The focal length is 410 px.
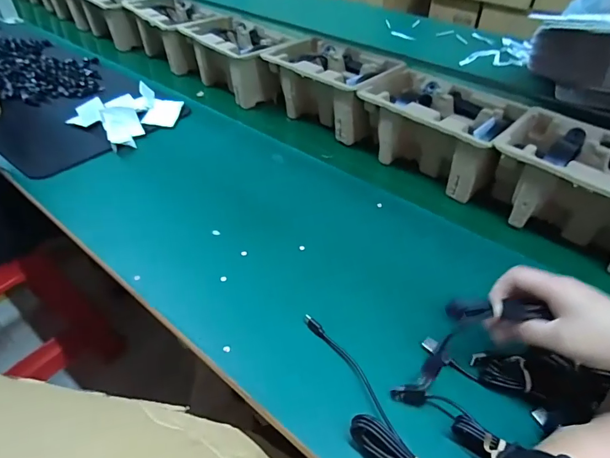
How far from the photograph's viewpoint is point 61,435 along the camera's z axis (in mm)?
379

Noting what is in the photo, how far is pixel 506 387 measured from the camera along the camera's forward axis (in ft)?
1.231

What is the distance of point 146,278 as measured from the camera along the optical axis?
474 mm

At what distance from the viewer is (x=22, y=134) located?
28.23 inches

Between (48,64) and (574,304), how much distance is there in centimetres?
100.5

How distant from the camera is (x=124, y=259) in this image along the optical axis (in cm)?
49.5

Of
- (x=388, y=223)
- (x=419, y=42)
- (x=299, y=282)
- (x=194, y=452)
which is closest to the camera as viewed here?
(x=194, y=452)

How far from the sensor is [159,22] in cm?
84.6

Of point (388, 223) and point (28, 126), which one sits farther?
point (28, 126)

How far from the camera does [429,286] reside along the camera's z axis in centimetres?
47.6

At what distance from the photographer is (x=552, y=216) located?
1.820ft

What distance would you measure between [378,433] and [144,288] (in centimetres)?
29.4

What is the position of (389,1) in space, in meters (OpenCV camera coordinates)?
(0.409, -1.107, 1.979)

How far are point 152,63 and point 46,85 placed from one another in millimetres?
284

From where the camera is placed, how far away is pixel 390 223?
1.813 feet

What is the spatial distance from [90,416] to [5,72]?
76.1 centimetres

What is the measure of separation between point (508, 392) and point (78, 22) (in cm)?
129.9

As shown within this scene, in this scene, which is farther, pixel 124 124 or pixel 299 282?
pixel 124 124

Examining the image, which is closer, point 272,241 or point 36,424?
point 36,424

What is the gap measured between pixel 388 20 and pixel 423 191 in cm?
85.6

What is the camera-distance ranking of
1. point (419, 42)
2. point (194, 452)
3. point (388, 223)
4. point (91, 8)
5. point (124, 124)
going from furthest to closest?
1. point (419, 42)
2. point (91, 8)
3. point (124, 124)
4. point (388, 223)
5. point (194, 452)

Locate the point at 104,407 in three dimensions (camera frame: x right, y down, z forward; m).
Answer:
(-0.210, 0.187, 0.426)

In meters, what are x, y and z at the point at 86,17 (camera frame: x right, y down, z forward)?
(-0.569, -0.552, 1.061)
